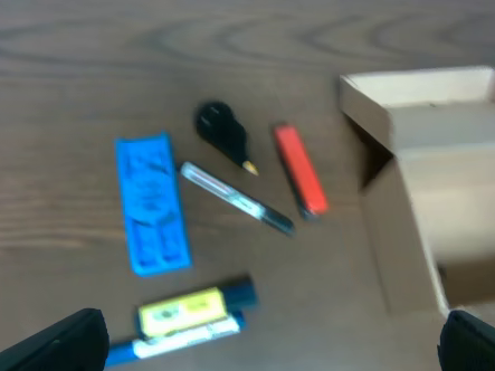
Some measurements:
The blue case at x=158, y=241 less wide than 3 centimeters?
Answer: nope
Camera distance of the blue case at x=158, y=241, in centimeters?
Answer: 35.2
